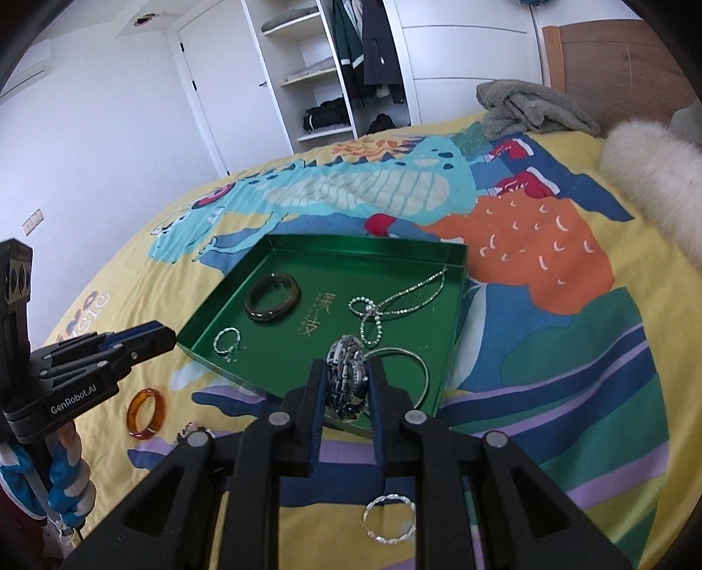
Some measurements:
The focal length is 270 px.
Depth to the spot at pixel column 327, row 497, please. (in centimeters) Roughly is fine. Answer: That's 16 centimeters.
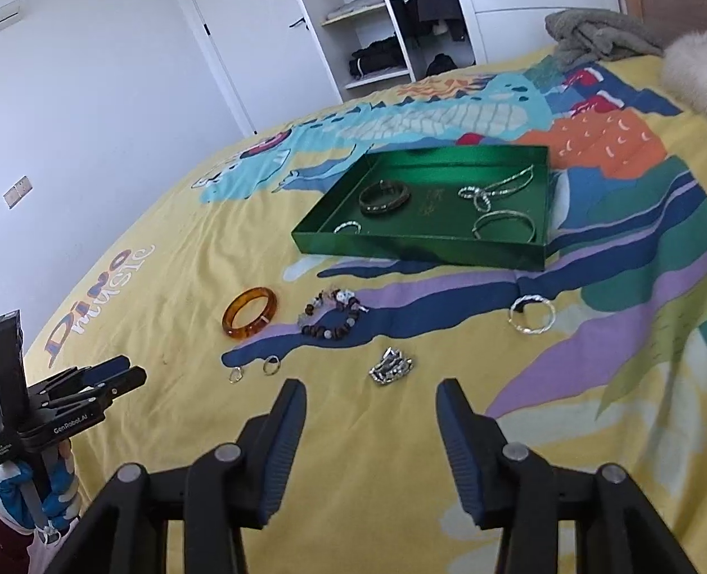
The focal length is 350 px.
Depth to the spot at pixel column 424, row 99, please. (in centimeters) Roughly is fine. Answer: That's 81 centimeters.
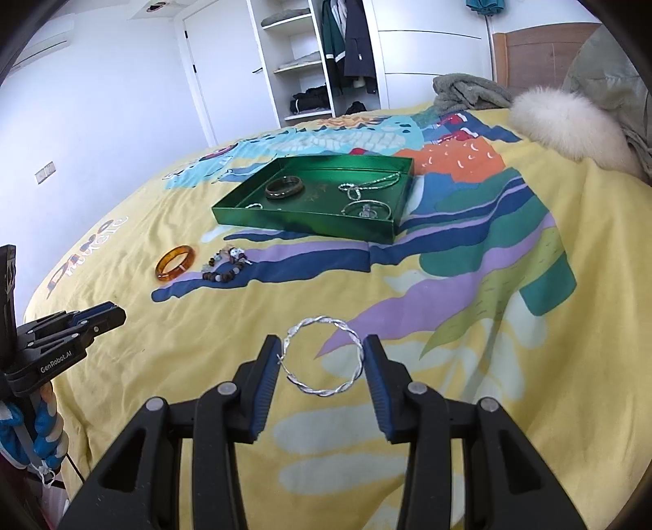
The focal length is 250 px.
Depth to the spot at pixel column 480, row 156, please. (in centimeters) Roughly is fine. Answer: That's 33 centimeters.
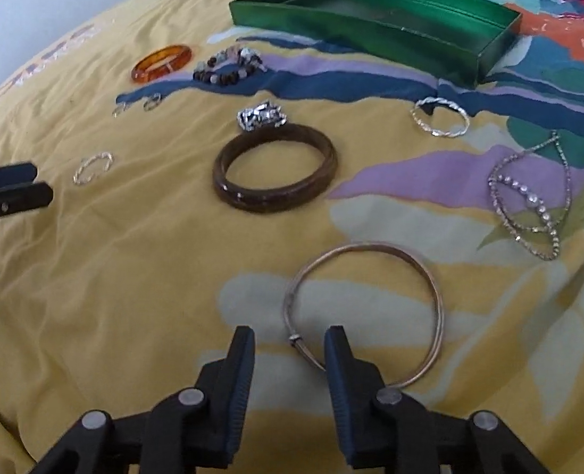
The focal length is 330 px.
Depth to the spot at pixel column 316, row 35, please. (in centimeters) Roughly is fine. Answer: That's 28 centimeters.
